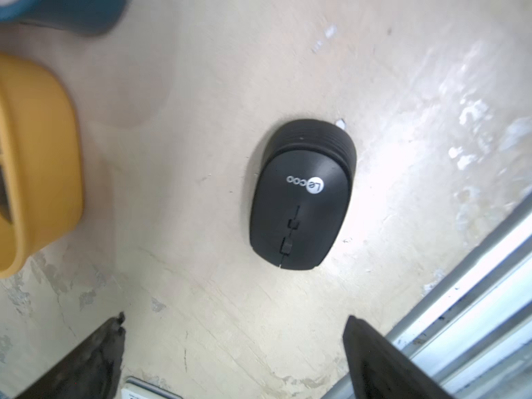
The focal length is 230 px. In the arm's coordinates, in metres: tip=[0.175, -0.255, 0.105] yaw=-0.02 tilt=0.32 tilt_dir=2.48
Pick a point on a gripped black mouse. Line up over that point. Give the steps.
Gripped black mouse: pixel (309, 156)
Where the gripper would land: (265, 250)
Offset right in the image ≈ 0.024 m
Offset up in the image ≈ 0.061 m
Image right, in the arm's axes = (cos(yaw), sin(yaw)) = (cos(-0.02), sin(-0.02)) = (1.000, -0.020)
Image up, in the arm's axes = (-sin(yaw), cos(yaw)) = (0.020, 1.000)
Move = offset right × image right + offset up × image up = 0.024 × (1.000, -0.020) + 0.061 × (0.020, 1.000) = (0.025, 0.061) m
New position = tip + move = (0.175, -0.255) + (0.025, 0.061) = (0.200, -0.194) m
Length of the move = √(0.025² + 0.061²) = 0.066 m
Already lined up (within 0.02 m)? 0.066 ≥ 0.02, so no
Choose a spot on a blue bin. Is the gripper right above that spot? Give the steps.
Blue bin: pixel (87, 17)
Where the gripper would land: (265, 250)
Offset right in the image ≈ -0.111 m
Offset up in the image ≈ 0.136 m
Image right, in the arm's axes = (cos(yaw), sin(yaw)) = (cos(-0.02), sin(-0.02)) = (1.000, -0.020)
Image up, in the arm's axes = (-sin(yaw), cos(yaw)) = (0.020, 1.000)
Move = offset right × image right + offset up × image up = -0.111 × (1.000, -0.020) + 0.136 × (0.020, 1.000) = (-0.108, 0.138) m
New position = tip + move = (0.175, -0.255) + (-0.108, 0.138) = (0.067, -0.117) m
Length of the move = √((-0.108)² + 0.138²) = 0.175 m
Lined up (within 0.02 m)? 0.175 ≥ 0.02, so no
